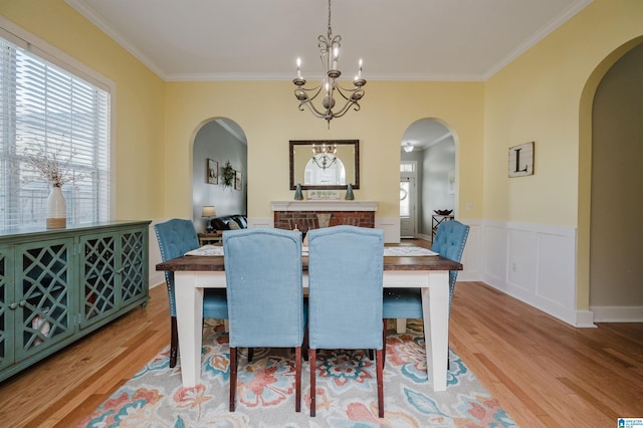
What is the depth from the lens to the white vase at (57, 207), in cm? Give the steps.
Edge pixels: (56, 186), (56, 228)
Physical size parallel to the image plane ≈ 32.0 cm
Apparent size = 228 − 186 = 42 px
Focal length ≈ 300 px
Depth = focal length × physical size / apparent size = 300 × 32.0 / 42 = 228.6 cm
